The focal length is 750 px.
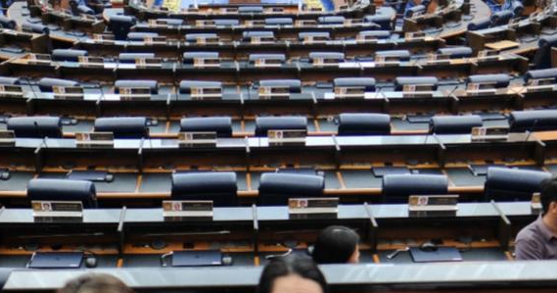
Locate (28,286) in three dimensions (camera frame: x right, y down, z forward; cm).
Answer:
(-97, 54, 287)

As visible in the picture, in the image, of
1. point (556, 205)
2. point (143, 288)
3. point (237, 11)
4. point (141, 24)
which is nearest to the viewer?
point (143, 288)

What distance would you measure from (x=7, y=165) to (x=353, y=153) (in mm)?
3080

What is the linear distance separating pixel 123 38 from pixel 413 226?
901cm

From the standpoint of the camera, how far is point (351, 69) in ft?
32.2

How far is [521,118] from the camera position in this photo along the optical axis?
23.6ft

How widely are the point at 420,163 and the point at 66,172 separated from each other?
3.13 metres

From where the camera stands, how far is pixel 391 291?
9.56 ft

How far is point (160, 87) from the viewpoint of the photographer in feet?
30.5

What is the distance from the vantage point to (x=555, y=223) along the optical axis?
12.3 feet

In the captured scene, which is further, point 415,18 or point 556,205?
point 415,18

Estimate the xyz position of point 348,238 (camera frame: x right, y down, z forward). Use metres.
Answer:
(0.29, 0.39, 3.18)

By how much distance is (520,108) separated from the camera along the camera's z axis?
8323mm

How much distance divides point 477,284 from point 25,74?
8.24 meters

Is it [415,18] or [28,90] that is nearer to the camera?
[28,90]

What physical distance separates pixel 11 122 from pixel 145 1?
11.2 metres

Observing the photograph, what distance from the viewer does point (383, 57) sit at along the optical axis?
10.5 m

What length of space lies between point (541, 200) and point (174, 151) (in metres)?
3.48

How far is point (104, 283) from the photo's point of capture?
1851 millimetres

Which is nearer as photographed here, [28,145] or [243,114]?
[28,145]

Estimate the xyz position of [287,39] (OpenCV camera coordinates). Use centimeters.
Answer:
(14, -170, 1206)

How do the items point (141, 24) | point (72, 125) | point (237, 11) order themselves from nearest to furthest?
1. point (72, 125)
2. point (141, 24)
3. point (237, 11)

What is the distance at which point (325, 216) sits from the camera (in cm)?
495
